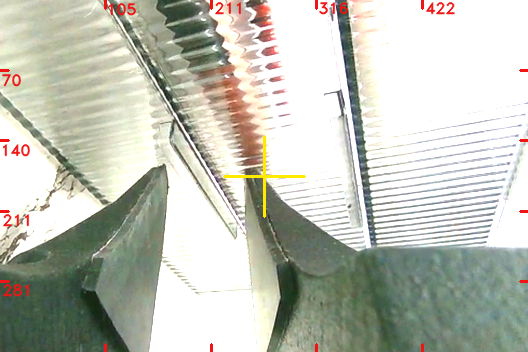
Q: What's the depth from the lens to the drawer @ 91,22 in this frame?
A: 11.4 cm.
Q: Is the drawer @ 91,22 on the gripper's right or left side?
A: Left.
